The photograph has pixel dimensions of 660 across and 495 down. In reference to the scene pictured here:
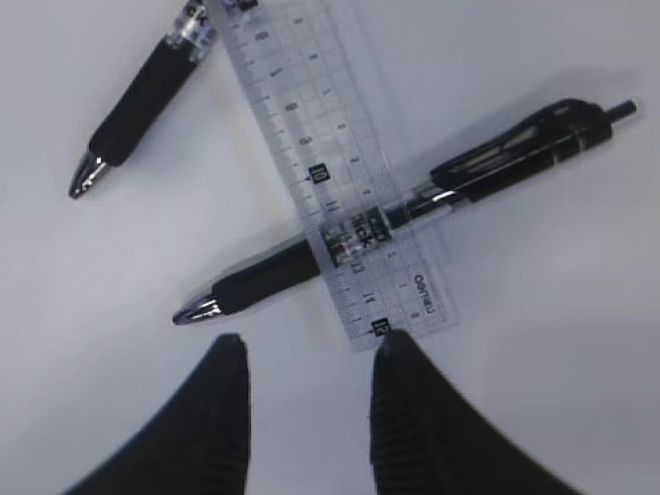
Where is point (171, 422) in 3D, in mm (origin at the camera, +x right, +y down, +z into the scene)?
(-21, 23, 87)

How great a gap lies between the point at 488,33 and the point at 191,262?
0.363 ft

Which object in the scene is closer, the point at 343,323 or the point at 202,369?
the point at 202,369

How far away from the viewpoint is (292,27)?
17.6 cm

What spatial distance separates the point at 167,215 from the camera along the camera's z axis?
0.650 feet

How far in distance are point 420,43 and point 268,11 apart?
0.044m

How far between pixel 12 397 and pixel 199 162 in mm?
102

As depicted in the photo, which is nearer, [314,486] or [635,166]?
[635,166]

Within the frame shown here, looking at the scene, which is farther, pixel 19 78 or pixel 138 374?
pixel 138 374

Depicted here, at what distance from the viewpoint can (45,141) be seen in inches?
7.52

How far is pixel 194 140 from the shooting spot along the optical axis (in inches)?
7.53

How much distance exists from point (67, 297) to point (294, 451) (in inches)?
3.53

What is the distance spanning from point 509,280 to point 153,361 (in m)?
0.116

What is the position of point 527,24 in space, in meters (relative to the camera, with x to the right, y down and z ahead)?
(0.055, -0.062, 0.182)

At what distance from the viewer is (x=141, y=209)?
0.197 meters

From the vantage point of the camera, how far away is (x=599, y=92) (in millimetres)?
188

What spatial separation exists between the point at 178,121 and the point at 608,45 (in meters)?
0.125

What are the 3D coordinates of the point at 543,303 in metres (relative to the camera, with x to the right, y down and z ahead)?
(0.067, 0.017, 0.207)

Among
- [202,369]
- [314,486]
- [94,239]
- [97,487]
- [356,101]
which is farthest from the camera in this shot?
[314,486]

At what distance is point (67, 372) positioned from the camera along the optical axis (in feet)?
0.700

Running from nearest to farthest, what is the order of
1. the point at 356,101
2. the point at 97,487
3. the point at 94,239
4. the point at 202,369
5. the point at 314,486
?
the point at 97,487 < the point at 202,369 < the point at 356,101 < the point at 94,239 < the point at 314,486

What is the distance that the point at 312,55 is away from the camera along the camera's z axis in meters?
0.176

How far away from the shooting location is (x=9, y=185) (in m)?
0.195
